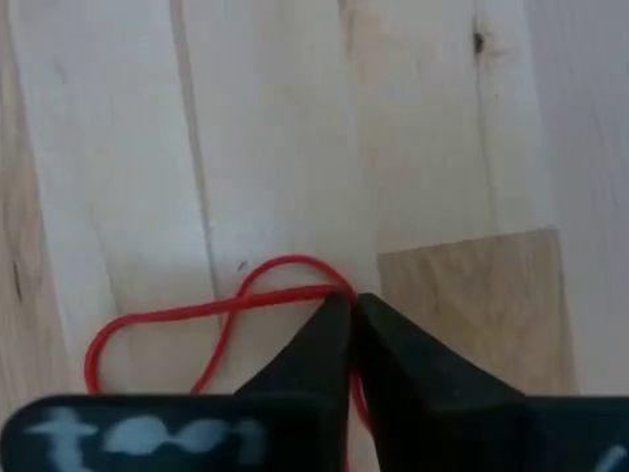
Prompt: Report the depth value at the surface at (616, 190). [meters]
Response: roughly 0.094 meters

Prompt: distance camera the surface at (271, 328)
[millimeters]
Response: roughly 99 millimeters

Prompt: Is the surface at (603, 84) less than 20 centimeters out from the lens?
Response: yep

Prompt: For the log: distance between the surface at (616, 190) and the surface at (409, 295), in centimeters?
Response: roughly 5.2 centimeters

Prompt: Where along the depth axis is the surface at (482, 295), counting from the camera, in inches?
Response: roughly 3.8 inches

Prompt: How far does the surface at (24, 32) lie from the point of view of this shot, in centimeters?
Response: roughly 9.7 centimeters

